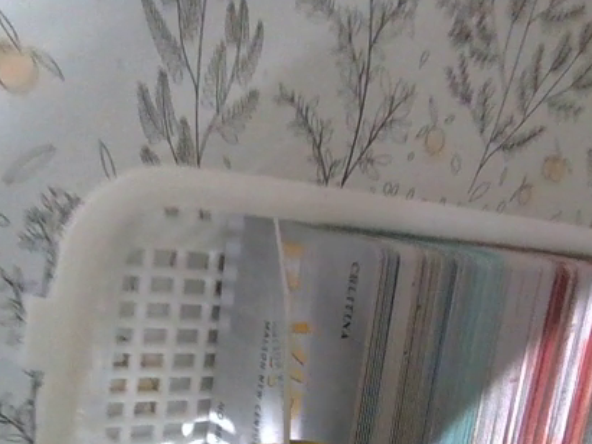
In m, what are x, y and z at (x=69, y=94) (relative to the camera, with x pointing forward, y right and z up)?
(0.136, -0.055, 0.031)

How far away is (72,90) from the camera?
13.7 cm

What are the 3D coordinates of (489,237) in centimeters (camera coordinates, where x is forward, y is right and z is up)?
(15.9, 5.4, -0.4)

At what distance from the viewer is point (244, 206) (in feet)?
0.39

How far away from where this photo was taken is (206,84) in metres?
0.15

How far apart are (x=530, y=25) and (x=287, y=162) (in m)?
0.11

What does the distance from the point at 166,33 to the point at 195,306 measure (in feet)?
0.24

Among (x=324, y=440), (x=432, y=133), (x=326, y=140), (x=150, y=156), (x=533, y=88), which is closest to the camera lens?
(x=324, y=440)

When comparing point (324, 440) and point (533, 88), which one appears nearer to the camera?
point (324, 440)

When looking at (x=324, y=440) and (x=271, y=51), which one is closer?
(x=324, y=440)

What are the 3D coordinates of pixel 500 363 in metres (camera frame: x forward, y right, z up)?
(0.147, 0.054, -0.037)

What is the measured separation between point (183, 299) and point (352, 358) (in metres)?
0.06

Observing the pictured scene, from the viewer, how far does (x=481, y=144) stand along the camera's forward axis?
0.21 meters

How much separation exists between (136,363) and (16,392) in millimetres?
31

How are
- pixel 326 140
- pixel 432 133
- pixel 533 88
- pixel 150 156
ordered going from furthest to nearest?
1. pixel 533 88
2. pixel 432 133
3. pixel 326 140
4. pixel 150 156

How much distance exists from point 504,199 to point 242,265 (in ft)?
0.39

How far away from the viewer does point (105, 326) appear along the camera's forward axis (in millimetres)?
148

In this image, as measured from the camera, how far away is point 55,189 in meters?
0.14

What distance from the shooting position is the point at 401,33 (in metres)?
0.18

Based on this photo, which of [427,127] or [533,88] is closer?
[427,127]

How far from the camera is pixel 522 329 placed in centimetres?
14.9

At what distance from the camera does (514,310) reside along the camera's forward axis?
0.479ft

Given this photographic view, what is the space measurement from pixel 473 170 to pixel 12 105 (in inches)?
6.06
